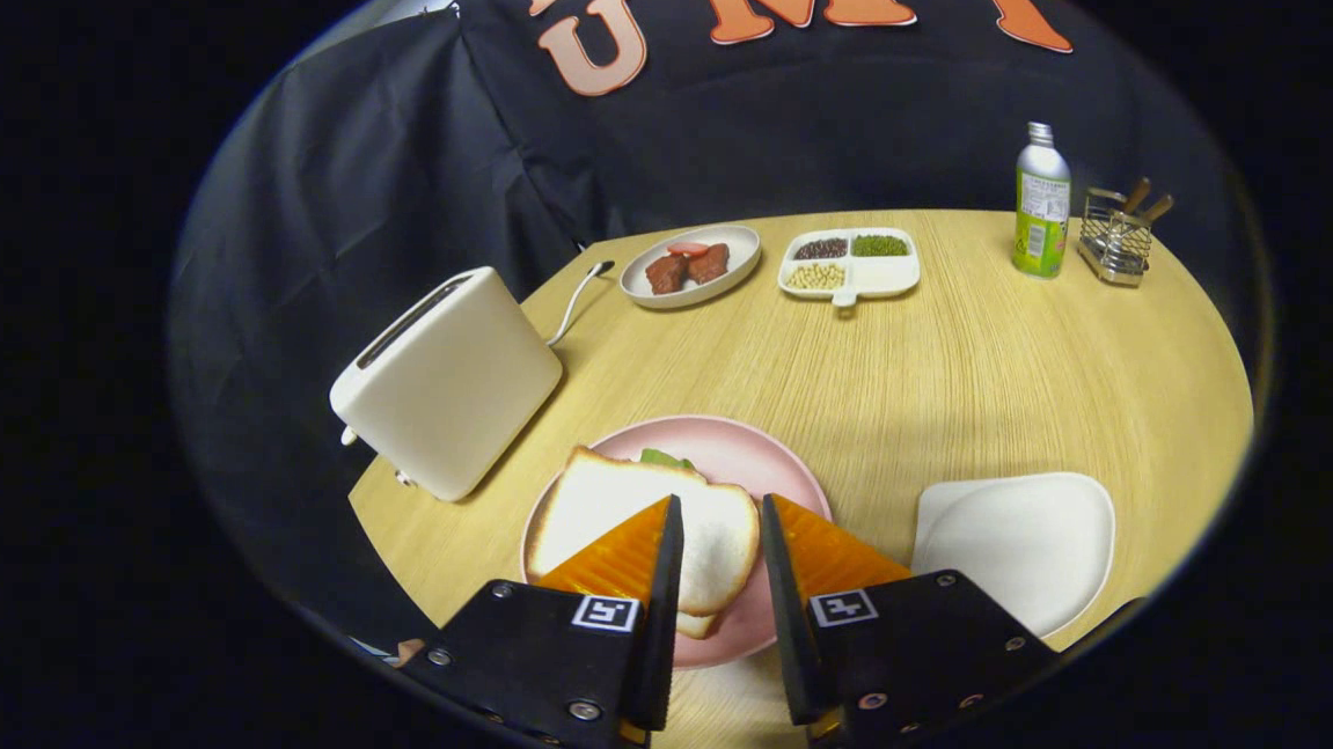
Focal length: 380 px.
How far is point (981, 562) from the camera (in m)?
0.137
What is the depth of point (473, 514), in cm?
27.8
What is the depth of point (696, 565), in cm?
16.6
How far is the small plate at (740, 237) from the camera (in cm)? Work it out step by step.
Physical span ≈ 20.8 cm
Edge pixels: (626, 292), (760, 241)
Span in the image = √((760 - 626)² + (292 - 241)²) = 143 px
Depth = focal length · physical span / span in the image = 380 · 20.8 / 143 = 55.3 cm
